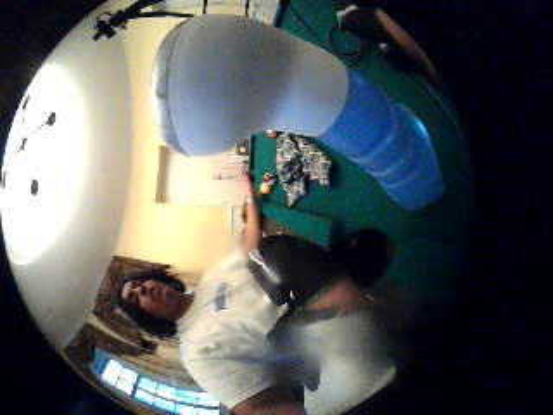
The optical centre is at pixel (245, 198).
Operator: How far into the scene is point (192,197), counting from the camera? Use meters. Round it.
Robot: 3.3
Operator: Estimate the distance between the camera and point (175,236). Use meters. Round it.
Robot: 2.7
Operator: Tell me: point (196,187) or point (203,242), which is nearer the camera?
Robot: point (203,242)
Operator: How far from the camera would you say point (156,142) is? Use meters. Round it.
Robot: 2.9
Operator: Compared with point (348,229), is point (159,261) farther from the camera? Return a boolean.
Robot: true
